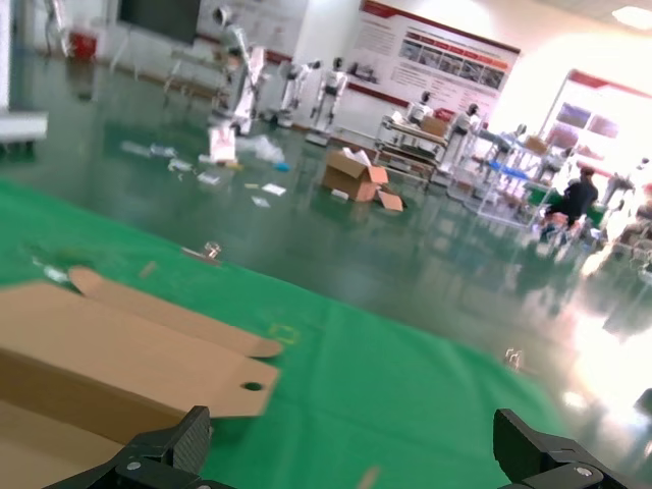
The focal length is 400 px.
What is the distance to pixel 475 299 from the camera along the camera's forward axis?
304.3 centimetres

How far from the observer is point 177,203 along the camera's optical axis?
9.210 ft

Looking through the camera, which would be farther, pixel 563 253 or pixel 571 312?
pixel 563 253

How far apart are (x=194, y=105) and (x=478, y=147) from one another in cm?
418.7

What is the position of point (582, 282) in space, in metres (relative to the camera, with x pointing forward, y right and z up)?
(4.281, 2.749, -0.384)

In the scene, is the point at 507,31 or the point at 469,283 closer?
the point at 469,283

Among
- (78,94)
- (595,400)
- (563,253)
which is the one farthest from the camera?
(563,253)

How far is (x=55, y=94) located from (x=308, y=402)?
5025 mm

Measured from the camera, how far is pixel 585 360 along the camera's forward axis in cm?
268.3

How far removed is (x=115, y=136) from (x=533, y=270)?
430.9cm

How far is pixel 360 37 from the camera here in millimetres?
6154

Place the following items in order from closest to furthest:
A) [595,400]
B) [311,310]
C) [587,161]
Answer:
[311,310] → [595,400] → [587,161]

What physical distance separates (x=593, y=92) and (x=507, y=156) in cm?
156.0

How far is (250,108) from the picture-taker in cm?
524.7

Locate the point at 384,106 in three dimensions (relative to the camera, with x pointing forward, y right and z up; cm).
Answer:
(633.5, 89.6, 223.9)

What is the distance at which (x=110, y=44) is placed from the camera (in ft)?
19.275

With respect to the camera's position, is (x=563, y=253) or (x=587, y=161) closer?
(x=563, y=253)

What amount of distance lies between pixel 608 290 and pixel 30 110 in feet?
18.054

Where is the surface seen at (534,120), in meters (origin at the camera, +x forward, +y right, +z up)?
(5.955, 3.100, 1.904)

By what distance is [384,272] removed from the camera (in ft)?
9.602

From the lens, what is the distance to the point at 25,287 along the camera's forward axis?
46.6 centimetres

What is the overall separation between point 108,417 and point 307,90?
6562mm

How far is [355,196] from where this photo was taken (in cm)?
416.3
